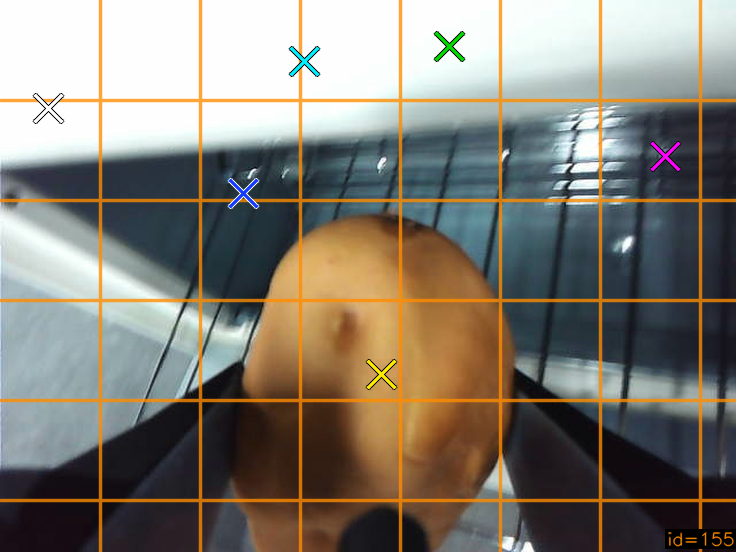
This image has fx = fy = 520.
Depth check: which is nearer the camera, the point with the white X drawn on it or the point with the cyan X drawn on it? The point with the cyan X drawn on it
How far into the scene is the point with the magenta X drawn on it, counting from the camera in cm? 22.0 cm
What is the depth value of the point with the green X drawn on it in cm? 6.5 cm
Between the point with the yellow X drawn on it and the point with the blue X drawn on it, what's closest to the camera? The point with the yellow X drawn on it
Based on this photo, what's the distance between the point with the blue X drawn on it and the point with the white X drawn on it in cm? 15.5 cm
